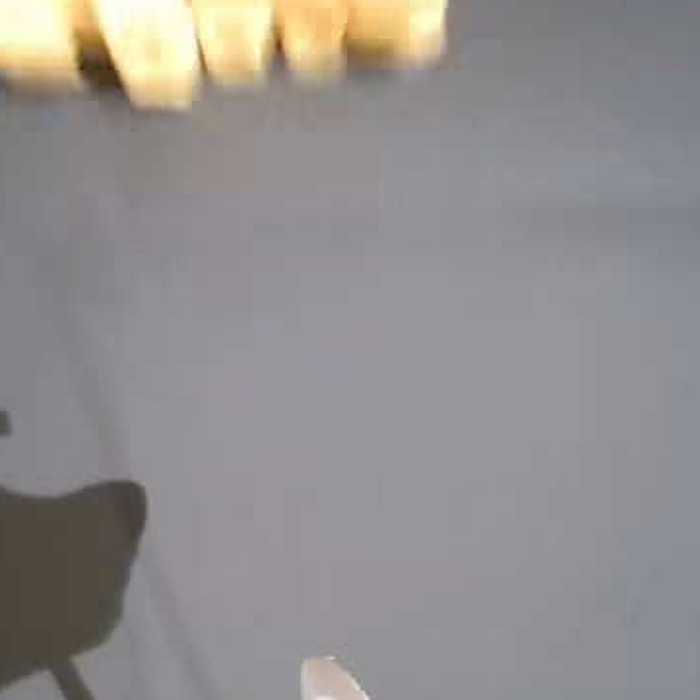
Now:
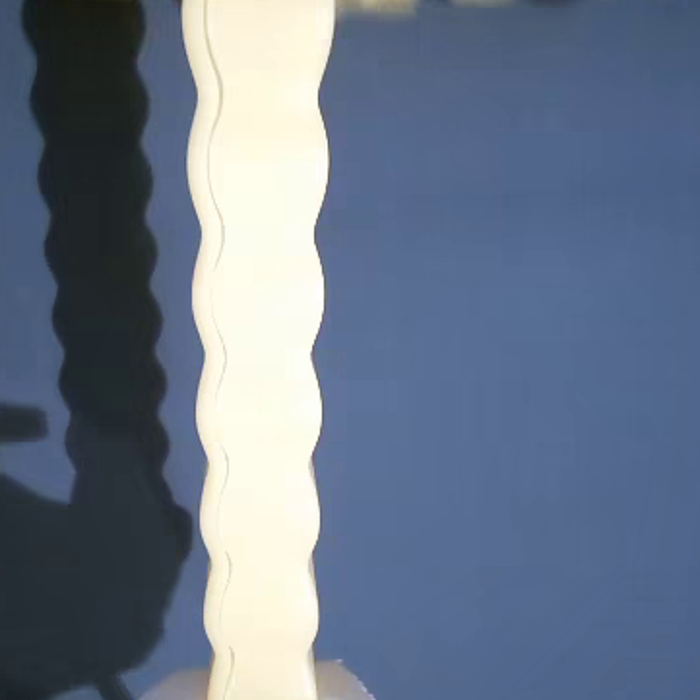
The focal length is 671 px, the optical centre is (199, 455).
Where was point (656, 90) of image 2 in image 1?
[496, 179]
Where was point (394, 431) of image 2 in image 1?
[285, 461]
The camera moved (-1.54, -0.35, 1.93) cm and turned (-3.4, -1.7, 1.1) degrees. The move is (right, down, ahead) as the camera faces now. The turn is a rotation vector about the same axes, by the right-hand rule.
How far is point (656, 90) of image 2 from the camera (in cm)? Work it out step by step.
In image 1: (496, 179)
Lens distortion: small
Corrected for the turn = (496, 179) rotated by (3.4, 1.7, -1.1) degrees = (523, 121)
Parallax in x = 523 - 656 = -133 px
Pixels from centre = 523 - 199 = 324 px
Depth = (focal length × move right - pixels from centre × move ahead) / parallax = (671 × (-1.54) - 324 × 1.93) / (-133) = (-1033.34 - 625.32) / (-133) = -1658.66 / (-133) = 12.5 cm
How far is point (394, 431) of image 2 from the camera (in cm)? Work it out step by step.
In image 1: (285, 461)
Lens distortion: small
Corrected for the turn = (285, 461) rotated by (3.4, 1.7, -1.1) degrees = (305, 419)
Parallax in x = 305 - 394 = -89 px
Pixels from centre = 305 - 199 = 106 px
Depth = (focal length × move right - pixels from centre × move ahead) / parallax = (671 × (-1.54) - 106 × 1.93) / (-89) = (-1033.34 - 204.58) / (-89) = -1237.92 / (-89) = 13.9 cm
